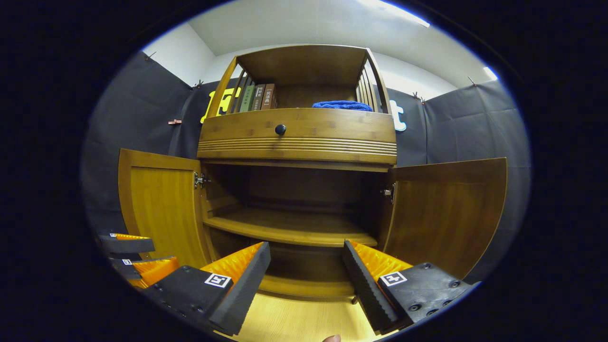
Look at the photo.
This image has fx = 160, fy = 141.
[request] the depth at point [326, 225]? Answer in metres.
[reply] About 0.52 m
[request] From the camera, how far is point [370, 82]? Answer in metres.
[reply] About 0.49 m
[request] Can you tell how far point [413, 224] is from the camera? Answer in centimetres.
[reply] About 23 cm
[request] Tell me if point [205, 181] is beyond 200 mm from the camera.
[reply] Yes
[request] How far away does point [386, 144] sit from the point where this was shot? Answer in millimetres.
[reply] About 324 mm
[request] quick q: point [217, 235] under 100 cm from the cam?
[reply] Yes
